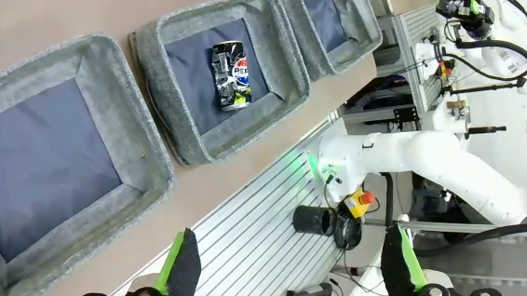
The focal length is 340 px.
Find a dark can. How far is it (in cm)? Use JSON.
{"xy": [229, 62], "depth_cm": 54.1}
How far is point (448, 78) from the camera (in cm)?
226.0
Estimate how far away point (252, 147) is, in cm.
63.0
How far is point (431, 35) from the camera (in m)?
2.162
